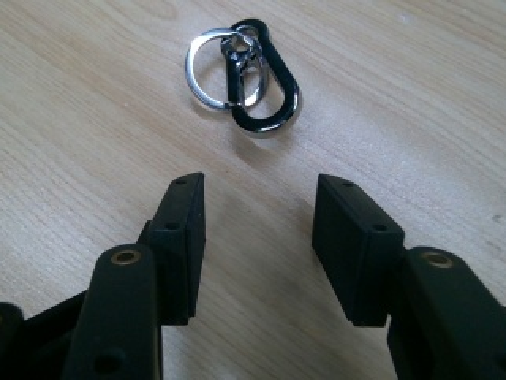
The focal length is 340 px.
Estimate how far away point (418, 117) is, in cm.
11.8
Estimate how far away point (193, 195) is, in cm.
8.6
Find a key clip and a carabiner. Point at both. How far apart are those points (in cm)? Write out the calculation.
Key clip: pixel (250, 53), depth ≈ 11.9 cm
Carabiner: pixel (252, 27), depth ≈ 12.1 cm
Difference in the image plane ≈ 1.0 cm
Depth difference = 12.1 - 11.9 = 0.2 cm
Straight-line distance = sqrt(difference in the image plane^2 + depth difference^2) = sqrt(1.0^2 + 0.2^2) = 1.0 cm
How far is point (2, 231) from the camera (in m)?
0.116
